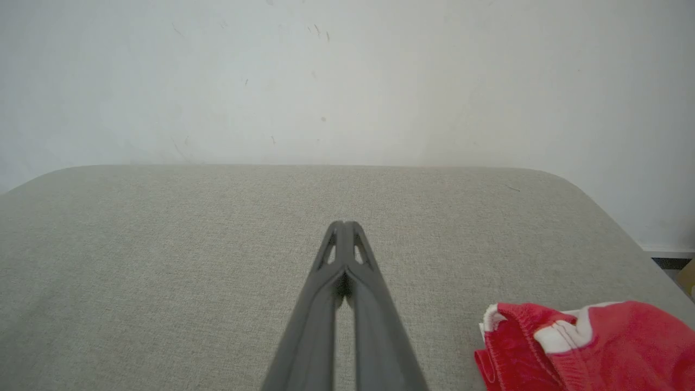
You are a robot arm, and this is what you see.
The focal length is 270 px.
<question>the depth at the spot at x=450, y=194?</question>
<answer>About 14.8 inches from the camera.</answer>
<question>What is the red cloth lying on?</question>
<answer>The grey table</answer>
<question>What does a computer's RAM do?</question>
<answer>RAM temporarily holds the data and programs a computer is currently using.</answer>
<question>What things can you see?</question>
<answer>I can see a grey gripper, a grey table, a crumpled red and white cloth item and a pale wall.</answer>
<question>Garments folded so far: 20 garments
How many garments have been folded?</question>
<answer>So far, 20 garments have been folded.</answer>
<question>I need to know which is nearer the camera, the spot at x=472, y=377 or the garment near x=597, y=347.</question>
<answer>The garment near x=597, y=347, I think.</answer>
<question>Give me the depth of the spot at x=292, y=18.</question>
<answer>Depth: 18.4 inches.</answer>
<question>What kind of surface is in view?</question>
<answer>A plain grey tabletop</answer>
